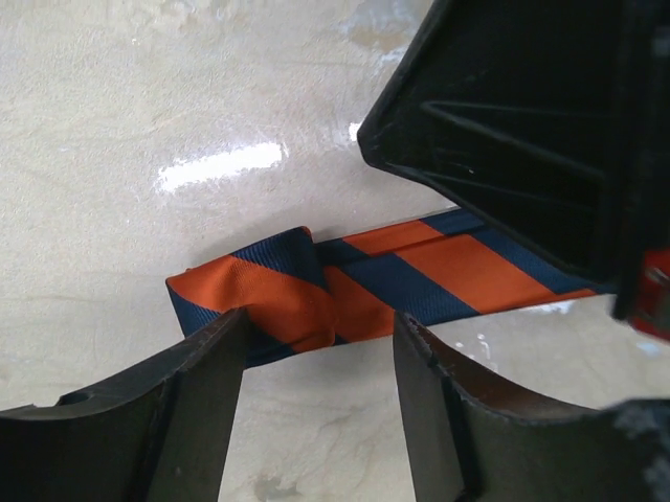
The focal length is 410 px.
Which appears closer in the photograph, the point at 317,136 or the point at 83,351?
the point at 317,136

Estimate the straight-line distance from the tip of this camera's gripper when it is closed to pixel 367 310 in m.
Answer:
0.031

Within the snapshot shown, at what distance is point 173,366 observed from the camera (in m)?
0.092

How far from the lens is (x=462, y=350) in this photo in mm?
182

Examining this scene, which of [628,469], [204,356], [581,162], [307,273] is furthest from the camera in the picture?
[307,273]

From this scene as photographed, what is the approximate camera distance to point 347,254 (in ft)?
0.566

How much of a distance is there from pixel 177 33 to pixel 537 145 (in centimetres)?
15.8

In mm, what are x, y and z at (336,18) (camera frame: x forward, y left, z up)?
(164, 2, 96)

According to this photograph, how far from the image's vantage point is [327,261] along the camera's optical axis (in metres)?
0.172

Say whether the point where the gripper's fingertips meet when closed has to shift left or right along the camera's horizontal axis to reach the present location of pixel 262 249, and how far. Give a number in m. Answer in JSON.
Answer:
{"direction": "left", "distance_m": 0.020}

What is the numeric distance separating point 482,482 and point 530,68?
70 mm

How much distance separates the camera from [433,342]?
11.0cm

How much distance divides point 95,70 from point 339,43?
4.14 inches

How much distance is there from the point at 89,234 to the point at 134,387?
0.132m

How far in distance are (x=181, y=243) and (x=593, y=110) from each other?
0.162m

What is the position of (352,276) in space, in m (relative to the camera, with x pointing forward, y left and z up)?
(0.171, -0.004, -0.009)

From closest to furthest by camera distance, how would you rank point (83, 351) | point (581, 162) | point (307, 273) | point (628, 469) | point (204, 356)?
1. point (628, 469)
2. point (581, 162)
3. point (204, 356)
4. point (307, 273)
5. point (83, 351)

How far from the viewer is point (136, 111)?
17.4cm

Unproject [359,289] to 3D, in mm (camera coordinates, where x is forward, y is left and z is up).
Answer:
(171, -7, -15)

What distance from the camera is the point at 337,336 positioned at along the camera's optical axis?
17.6 cm

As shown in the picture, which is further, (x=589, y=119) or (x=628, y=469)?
(x=589, y=119)

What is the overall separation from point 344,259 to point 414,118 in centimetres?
8.0

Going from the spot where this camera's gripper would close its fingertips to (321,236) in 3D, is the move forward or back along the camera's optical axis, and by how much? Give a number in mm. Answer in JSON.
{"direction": "forward", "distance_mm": 29}

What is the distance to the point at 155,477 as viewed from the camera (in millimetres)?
74

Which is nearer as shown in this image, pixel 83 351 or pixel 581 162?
pixel 581 162

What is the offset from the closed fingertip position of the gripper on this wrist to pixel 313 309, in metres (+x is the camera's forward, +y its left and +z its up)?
(-0.002, 0.002, 0.005)

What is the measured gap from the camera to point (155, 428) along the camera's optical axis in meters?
0.074
